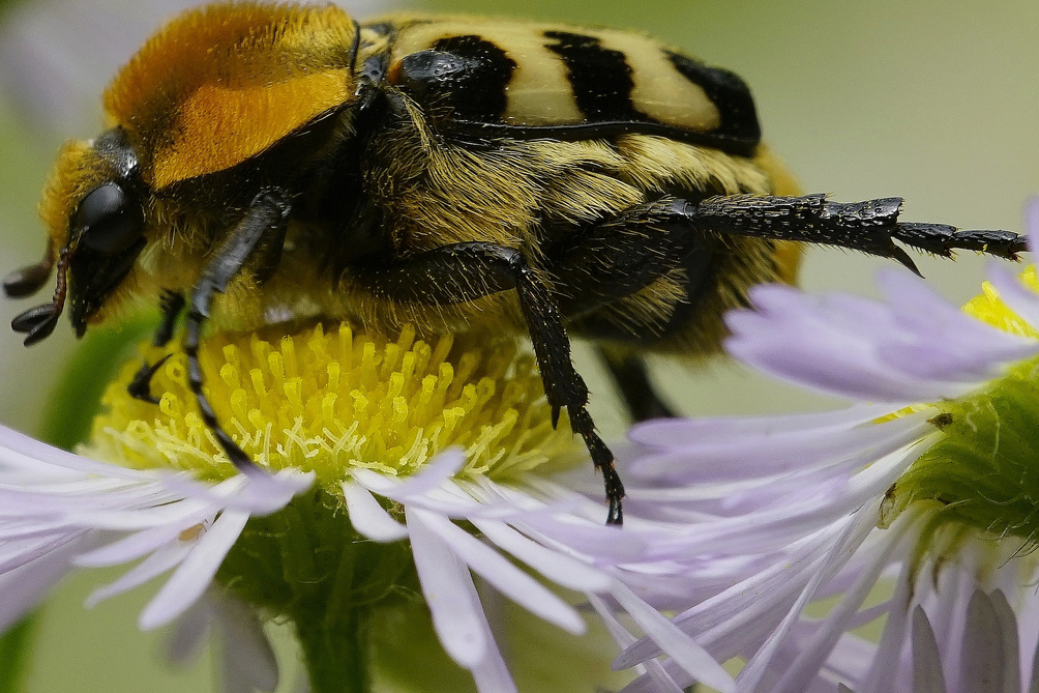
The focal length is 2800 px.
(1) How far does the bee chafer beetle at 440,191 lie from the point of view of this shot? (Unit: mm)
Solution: The depth is 39 mm.
